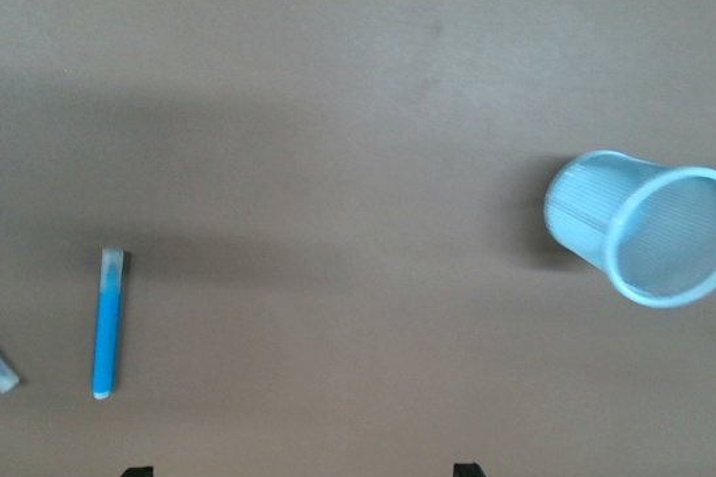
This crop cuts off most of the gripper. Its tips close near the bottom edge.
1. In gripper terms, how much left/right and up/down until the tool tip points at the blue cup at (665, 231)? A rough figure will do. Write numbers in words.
Right: twenty-five centimetres / up: eight centimetres
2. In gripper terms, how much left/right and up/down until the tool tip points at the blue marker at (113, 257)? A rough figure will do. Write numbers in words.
Left: sixteen centimetres / up: six centimetres
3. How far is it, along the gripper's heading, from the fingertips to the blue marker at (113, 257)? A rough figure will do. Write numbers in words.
Twenty-four centimetres
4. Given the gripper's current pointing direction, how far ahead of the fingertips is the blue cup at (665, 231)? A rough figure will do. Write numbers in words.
Twenty-one centimetres
